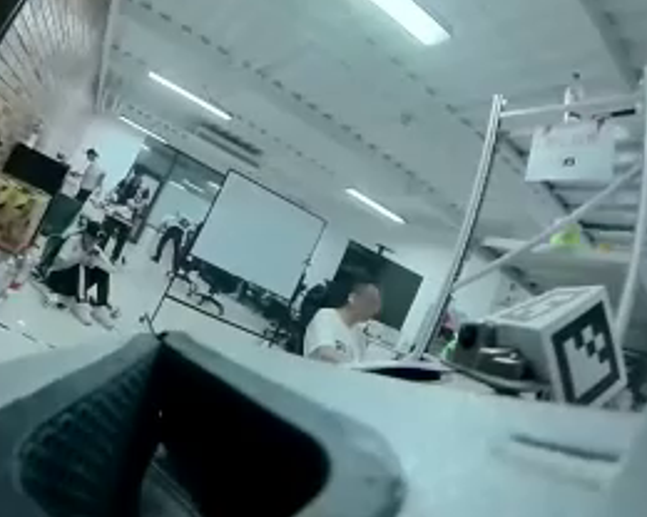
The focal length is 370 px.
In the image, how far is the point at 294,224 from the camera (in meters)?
3.682

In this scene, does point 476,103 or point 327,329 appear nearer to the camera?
point 327,329

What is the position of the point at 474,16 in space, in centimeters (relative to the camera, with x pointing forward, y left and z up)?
(210.7, -102.7, 137.2)

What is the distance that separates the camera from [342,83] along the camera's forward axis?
3412 millimetres

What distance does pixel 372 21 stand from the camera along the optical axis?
95.86 inches

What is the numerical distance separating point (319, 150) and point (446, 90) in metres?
1.643

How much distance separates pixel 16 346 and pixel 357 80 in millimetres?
3373

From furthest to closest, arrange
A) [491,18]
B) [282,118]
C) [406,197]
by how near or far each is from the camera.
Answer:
[406,197] → [282,118] → [491,18]

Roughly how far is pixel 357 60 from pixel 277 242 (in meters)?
1.770

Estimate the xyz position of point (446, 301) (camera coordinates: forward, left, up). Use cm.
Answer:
(140.0, -42.1, -15.3)

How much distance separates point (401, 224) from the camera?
493.1cm

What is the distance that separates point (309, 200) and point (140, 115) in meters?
2.077

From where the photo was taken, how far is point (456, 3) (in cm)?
204.8

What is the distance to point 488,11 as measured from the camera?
202.5 cm

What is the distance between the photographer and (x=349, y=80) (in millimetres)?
3320

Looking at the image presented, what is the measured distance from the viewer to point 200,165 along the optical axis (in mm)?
3642

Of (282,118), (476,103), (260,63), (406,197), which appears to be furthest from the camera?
(406,197)

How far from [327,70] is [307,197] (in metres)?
1.445

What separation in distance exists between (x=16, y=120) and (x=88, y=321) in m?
1.676

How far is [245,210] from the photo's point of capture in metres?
3.421

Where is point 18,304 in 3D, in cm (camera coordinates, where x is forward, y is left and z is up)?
(202.2, 198.2, -43.8)

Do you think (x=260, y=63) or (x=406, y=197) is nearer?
(x=260, y=63)

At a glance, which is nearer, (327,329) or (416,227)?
(327,329)
